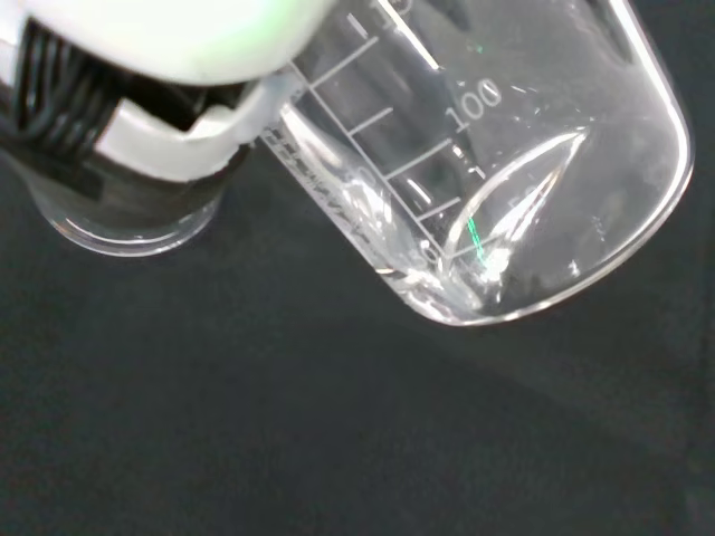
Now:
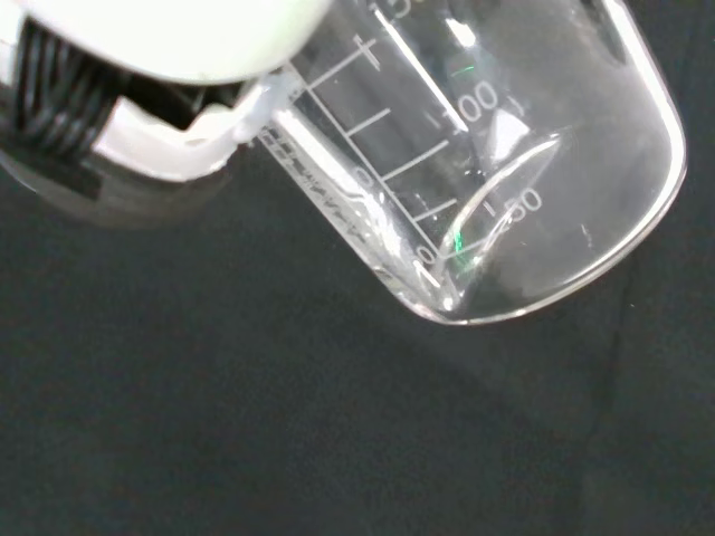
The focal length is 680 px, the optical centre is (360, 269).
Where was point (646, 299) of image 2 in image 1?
out of view
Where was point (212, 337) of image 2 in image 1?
[264, 372]
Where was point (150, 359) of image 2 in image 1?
[203, 398]
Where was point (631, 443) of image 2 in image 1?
out of view
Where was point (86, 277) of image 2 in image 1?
[137, 322]
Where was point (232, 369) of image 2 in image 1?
[287, 403]
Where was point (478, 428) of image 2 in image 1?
[558, 450]
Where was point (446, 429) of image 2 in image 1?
[522, 453]
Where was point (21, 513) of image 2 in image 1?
out of view
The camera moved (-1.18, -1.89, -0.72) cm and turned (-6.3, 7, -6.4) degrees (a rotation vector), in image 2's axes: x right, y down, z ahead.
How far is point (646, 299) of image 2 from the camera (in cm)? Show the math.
Match in image 1: out of view, so can't triangulate
Estimated depth ≈ 32.7 cm
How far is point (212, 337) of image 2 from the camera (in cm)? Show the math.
Match in image 1: (264, 372)
Lens distortion: small
With the camera's turn undone = (264, 372) rotated by (6.3, -7, 6.4) degrees = (172, 282)
Parallax in y = 282 − 337 = -55 px
Pixels from centre = 282 − 269 = 13 px
Depth = (focal length × move down − pixels from centre × move ahead) ÷ parallax = (680 × (-1.89) − 13 × (-0.72)) ÷ (-55) = (-1285.2 − (-9.36)) ÷ (-55) = -1275.84 ÷ (-55) = 23.2 cm
